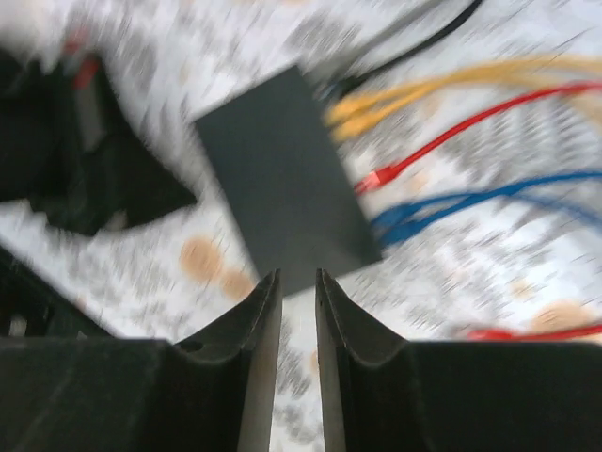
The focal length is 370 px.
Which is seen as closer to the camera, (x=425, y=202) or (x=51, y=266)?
(x=425, y=202)

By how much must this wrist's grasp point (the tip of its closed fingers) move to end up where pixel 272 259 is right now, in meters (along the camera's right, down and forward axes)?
(-0.021, 0.003, 0.131)

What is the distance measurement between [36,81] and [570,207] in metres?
0.322

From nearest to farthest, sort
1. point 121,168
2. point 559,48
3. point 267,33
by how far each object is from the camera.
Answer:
point 121,168
point 559,48
point 267,33

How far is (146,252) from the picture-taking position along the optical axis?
0.332 m

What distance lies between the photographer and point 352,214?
0.271m

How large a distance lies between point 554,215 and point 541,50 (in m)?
0.112

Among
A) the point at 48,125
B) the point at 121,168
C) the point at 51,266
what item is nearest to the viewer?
the point at 48,125

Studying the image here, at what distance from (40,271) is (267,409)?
1.165 feet

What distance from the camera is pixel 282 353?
31.3cm

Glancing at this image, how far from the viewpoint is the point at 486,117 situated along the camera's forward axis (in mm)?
259

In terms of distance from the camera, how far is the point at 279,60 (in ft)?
0.940

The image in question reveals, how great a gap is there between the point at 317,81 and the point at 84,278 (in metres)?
0.280

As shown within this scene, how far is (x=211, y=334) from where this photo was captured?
0.269 ft

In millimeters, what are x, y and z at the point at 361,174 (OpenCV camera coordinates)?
(46, -42, 282)

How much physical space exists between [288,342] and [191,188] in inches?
5.93

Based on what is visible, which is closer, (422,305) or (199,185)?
(422,305)

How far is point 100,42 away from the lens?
1.049 feet

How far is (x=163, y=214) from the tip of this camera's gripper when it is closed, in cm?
12.0

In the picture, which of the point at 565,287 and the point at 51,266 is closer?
the point at 565,287

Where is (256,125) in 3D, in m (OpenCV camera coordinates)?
(-0.034, -0.079, 0.281)

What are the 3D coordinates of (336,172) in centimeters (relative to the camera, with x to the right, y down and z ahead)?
(2.5, -4.2, 26.8)

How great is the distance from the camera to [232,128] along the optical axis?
0.286m

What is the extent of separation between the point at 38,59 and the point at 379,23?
0.217 m

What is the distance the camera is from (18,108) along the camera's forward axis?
0.153 metres

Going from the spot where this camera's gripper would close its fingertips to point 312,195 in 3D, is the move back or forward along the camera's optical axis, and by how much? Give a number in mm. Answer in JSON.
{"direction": "forward", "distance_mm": 121}

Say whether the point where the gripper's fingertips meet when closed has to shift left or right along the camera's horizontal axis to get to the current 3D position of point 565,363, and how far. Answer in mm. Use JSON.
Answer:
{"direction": "right", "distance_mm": 25}
